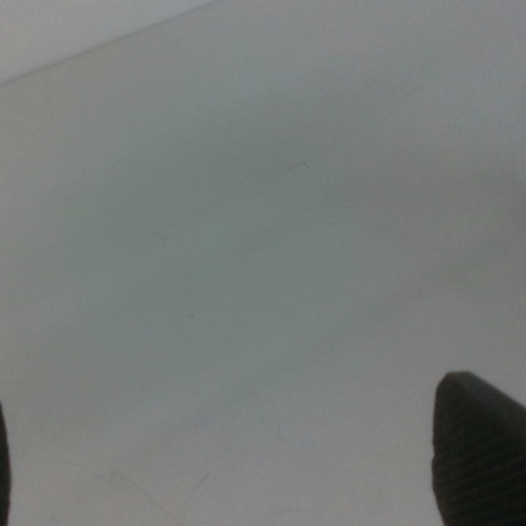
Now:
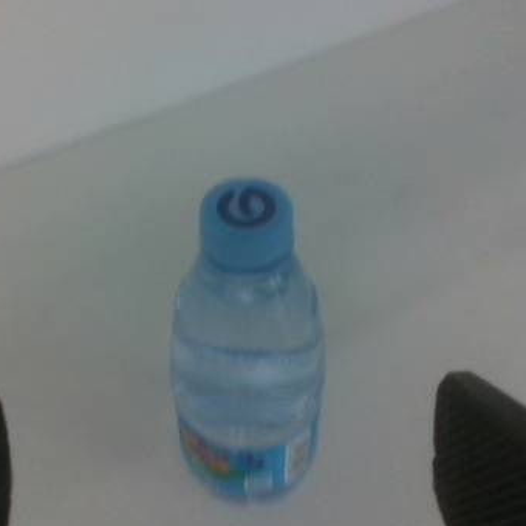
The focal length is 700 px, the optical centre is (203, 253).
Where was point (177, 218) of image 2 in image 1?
[176, 110]
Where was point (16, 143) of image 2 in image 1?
[29, 50]
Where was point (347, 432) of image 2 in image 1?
[326, 265]
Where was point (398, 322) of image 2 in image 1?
[369, 181]
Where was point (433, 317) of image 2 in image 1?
[400, 176]
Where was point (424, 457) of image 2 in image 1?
[389, 279]
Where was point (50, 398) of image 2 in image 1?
[78, 254]
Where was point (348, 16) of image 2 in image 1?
out of view
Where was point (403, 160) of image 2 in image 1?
[375, 50]
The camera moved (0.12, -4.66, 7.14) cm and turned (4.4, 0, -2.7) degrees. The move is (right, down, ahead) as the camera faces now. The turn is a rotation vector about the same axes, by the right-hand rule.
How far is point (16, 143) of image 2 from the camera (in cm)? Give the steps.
Match in image 1: (29, 50)
Lens distortion: small
Corrected for the turn = (29, 50) rotated by (-4.4, 0, 2.7) degrees = (41, 99)
Disparity in y = 99 − 143 = -44 px
Pixels from centre = 99 − 253 = -154 px
Depth = (focal length × move down − pixels from centre × move ahead) ÷ disparity = (700 × (-4.66) − (-154) × 7.14) ÷ (-44) = (-3262 − (-1099.56)) ÷ (-44) = -2162.44 ÷ (-44) = 49.1 cm
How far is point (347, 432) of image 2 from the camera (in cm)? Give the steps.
Match in image 1: (326, 265)
Lens distortion: small
Corrected for the turn = (326, 265) rotated by (-4.4, 0, 2.7) degrees = (325, 325)
Disparity in y = 325 − 432 = -107 px
Pixels from centre = 325 − 253 = 72 px
Depth = (focal length × move down − pixels from centre × move ahead) ÷ disparity = (700 × (-4.66) − 72 × 7.14) ÷ (-107) = (-3262 − 514.08) ÷ (-107) = -3776.08 ÷ (-107) = 35.3 cm
